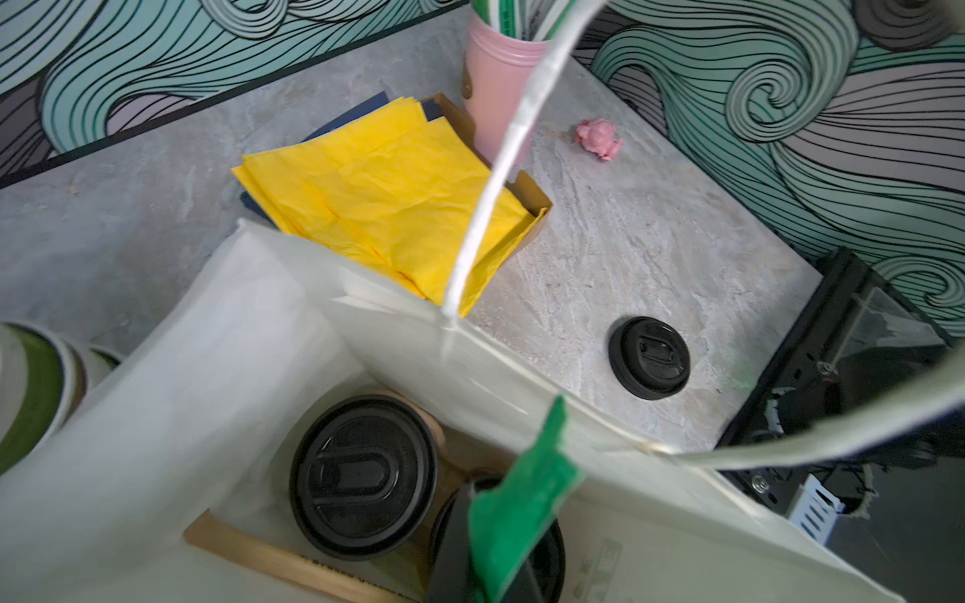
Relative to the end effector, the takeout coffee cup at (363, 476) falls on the left.
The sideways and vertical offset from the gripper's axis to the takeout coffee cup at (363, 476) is 6 cm left and 8 cm down.
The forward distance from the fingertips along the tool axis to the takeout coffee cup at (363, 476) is 8 cm.
